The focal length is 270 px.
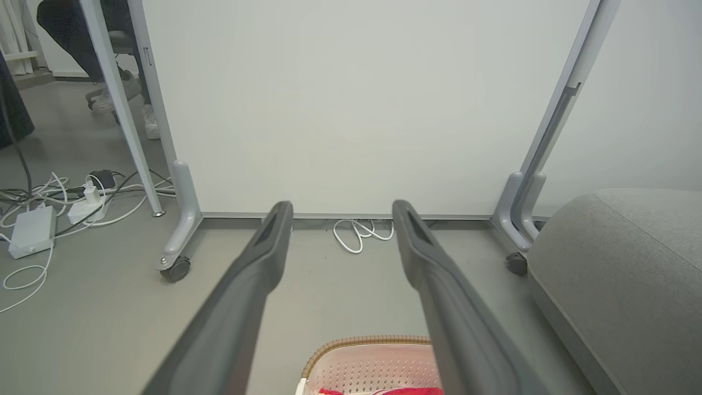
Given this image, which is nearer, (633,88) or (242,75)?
(242,75)

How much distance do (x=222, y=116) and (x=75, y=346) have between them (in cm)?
56.8

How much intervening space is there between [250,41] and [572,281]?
2.650 ft

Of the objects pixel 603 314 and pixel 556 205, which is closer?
pixel 603 314

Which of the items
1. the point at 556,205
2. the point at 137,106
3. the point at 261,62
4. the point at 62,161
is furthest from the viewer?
the point at 137,106

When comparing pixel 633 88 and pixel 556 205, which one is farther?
pixel 556 205

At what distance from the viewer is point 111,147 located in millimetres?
1308

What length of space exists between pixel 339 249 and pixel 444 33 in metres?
0.61

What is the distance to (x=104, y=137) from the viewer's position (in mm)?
1378

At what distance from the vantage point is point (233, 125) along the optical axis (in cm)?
64.4

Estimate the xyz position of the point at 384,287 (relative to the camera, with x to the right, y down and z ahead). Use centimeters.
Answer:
(8.8, 25.2, 68.9)

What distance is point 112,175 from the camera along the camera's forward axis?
3.078 ft

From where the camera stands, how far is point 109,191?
2.983 feet

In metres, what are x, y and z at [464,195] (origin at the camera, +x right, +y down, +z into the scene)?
(0.346, 0.015, 0.811)

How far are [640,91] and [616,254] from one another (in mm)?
551

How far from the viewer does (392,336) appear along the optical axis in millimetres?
420

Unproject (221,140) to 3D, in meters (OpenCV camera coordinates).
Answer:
(-0.323, -0.124, 0.663)

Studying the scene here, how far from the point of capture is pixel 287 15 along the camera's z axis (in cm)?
53.4

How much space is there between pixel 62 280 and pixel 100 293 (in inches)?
5.01

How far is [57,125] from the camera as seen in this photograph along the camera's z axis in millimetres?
1507

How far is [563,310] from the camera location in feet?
1.69

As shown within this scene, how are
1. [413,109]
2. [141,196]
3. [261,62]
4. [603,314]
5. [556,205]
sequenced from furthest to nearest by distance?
[141,196] → [556,205] → [413,109] → [261,62] → [603,314]

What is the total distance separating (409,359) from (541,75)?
27.69 inches
